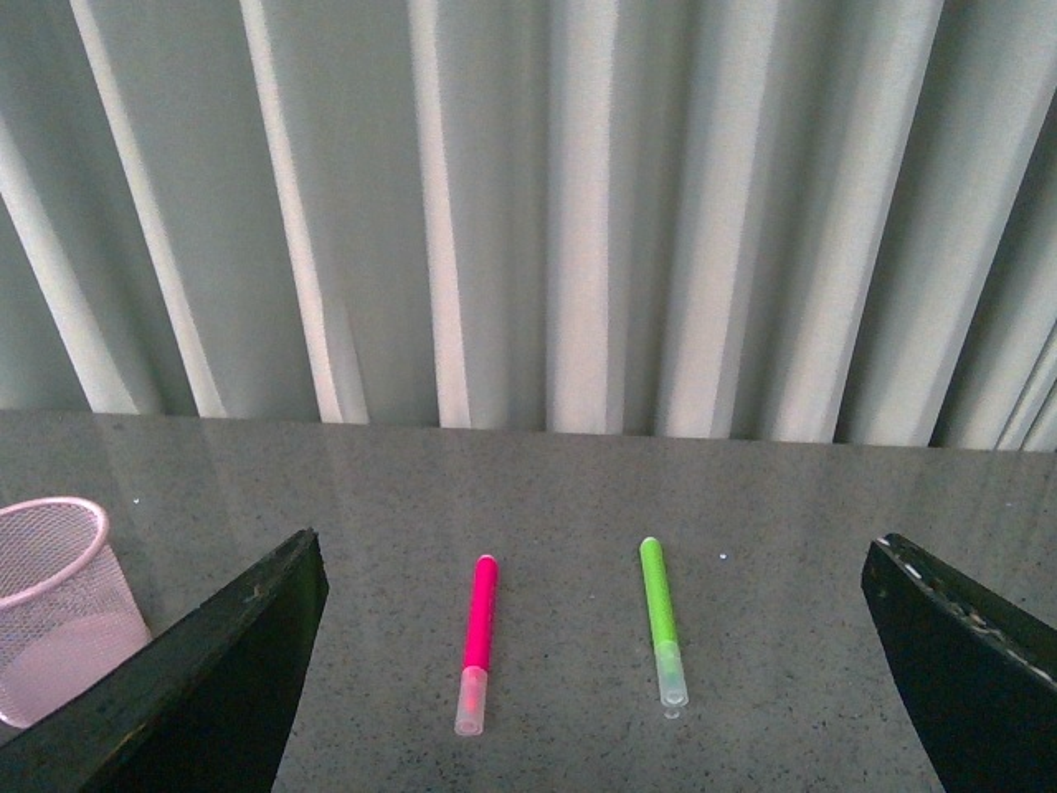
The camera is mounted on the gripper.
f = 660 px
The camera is 33.4 centimeters above the work surface.
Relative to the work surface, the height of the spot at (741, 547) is 0.0 centimeters.
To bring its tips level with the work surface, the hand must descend 26.6 centimeters.
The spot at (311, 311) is 12.2 centimeters above the work surface.
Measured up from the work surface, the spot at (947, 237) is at 20.0 centimeters.
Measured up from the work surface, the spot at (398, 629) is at 0.0 centimeters.
